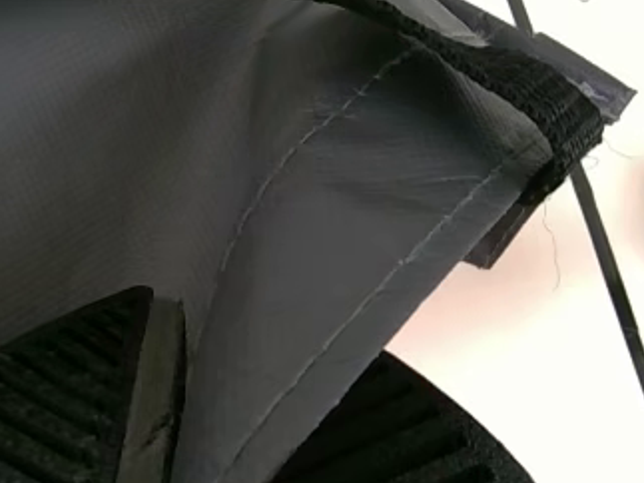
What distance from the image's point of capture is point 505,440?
471 millimetres

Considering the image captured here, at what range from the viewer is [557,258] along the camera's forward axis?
544 mm

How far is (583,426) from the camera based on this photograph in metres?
0.509

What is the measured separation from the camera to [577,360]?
20.64 inches
